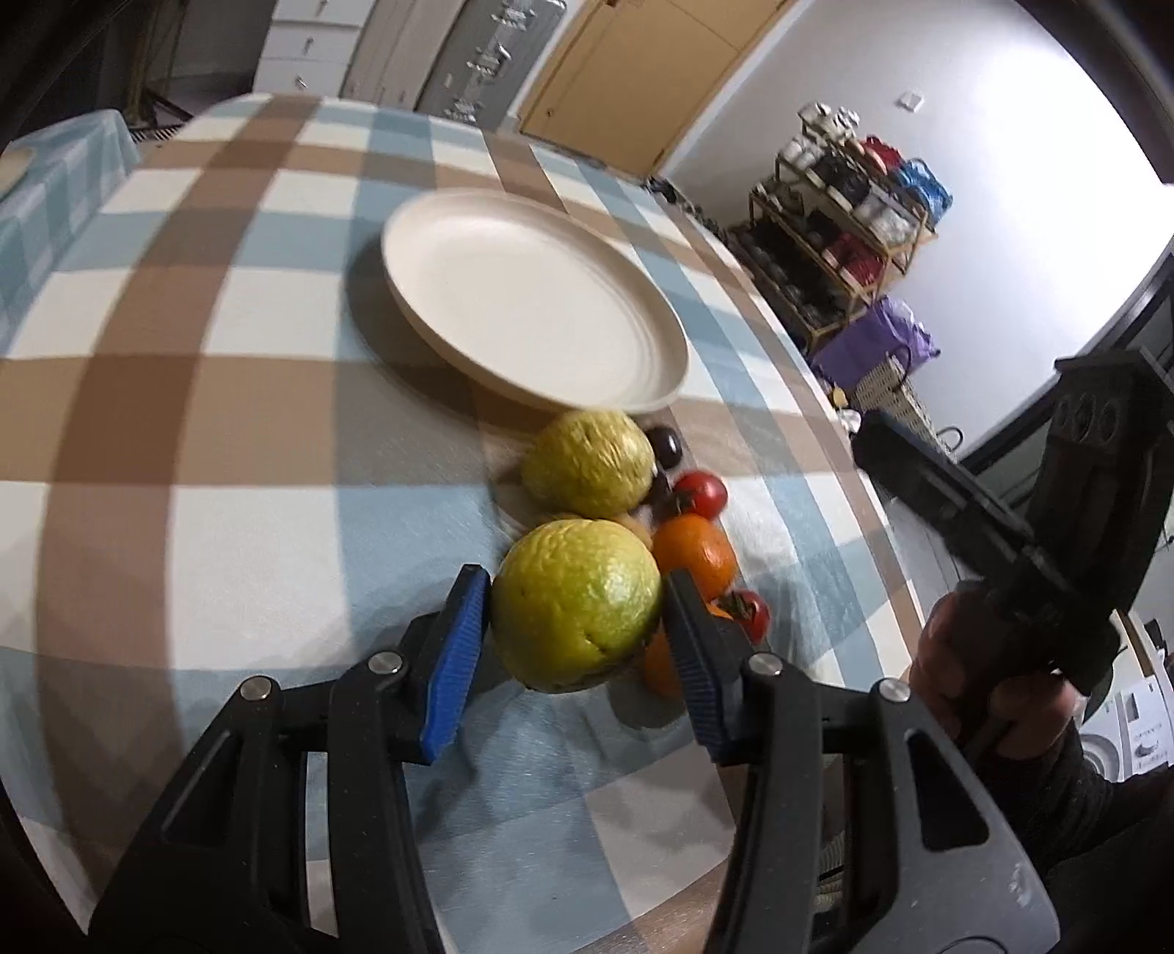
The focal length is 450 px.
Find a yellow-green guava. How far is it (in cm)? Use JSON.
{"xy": [577, 605], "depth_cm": 10.1}
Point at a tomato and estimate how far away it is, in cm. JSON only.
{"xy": [700, 494], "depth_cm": 23.7}
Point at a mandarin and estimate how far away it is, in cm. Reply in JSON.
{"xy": [694, 553], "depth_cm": 19.9}
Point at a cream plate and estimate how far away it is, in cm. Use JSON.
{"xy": [529, 293], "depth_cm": 29.7}
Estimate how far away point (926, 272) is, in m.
1.38
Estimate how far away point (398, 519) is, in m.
0.17
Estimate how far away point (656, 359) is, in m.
0.32
